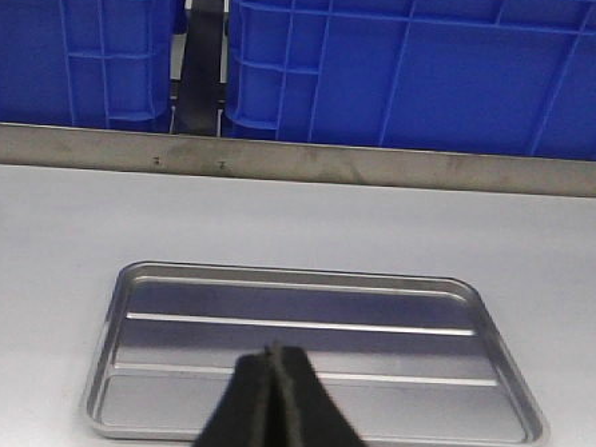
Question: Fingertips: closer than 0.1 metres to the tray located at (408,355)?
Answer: No.

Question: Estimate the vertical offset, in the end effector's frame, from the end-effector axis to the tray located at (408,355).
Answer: Down 0.141 metres.

